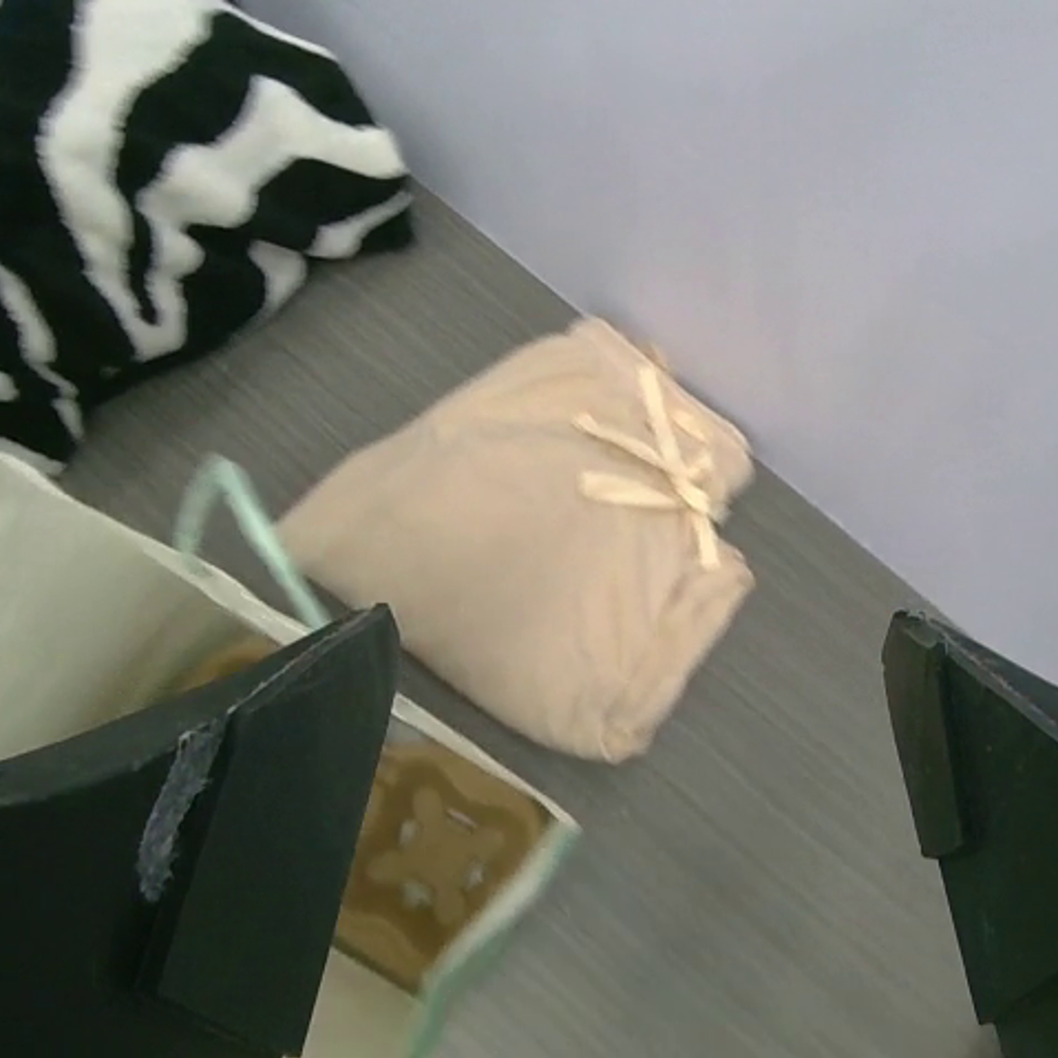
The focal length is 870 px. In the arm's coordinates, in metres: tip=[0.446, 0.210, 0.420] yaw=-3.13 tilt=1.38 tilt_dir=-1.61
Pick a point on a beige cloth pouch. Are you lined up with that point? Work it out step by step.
Beige cloth pouch: pixel (531, 524)
Going straight down, the gripper lands at: (480, 884)
Gap right in the picture ~ 0.009 m
Gap up in the picture ~ 0.214 m
Picture right, in the arm's axes = (cos(yaw), sin(yaw)) = (cos(-3.13), sin(-3.13)) = (-1.000, -0.012)
Picture up, in the arm's axes = (-sin(yaw), cos(yaw)) = (0.012, -1.000)
Move = gap right * picture right + gap up * picture up = 0.009 * (-1.000, -0.012) + 0.214 * (0.012, -1.000) = (-0.006, -0.214) m
Target = tip + move = (0.446, 0.210) + (-0.006, -0.214) = (0.440, -0.004) m
Distance to move = sqrt((-0.006)**2 + (-0.214)**2) = 0.214 m
Lined up (within 0.02 m)? 0.214 >= 0.02, so no
